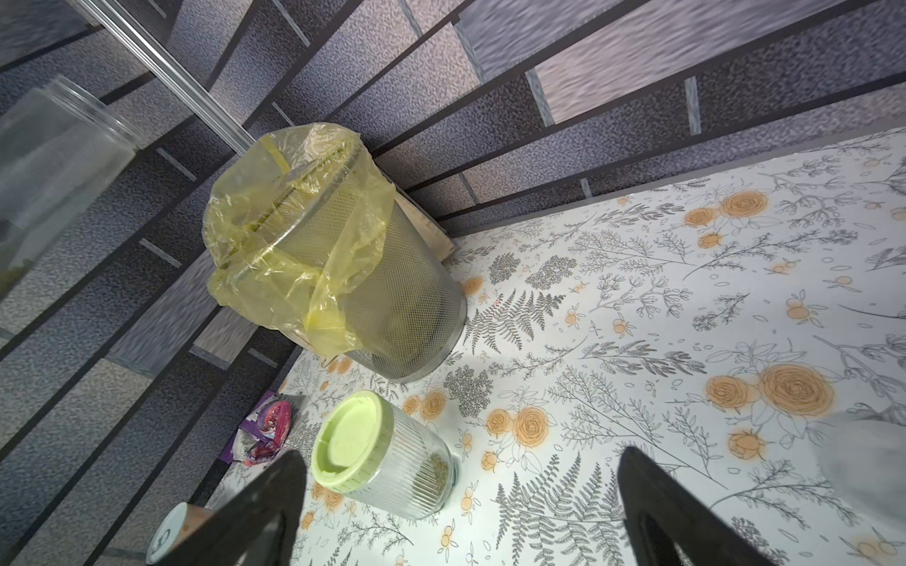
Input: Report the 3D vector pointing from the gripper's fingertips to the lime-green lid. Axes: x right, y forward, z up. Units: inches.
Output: (-3.7, 7.7, -2.9)
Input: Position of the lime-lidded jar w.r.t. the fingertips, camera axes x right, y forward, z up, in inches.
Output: (-2.5, 6.8, -3.5)
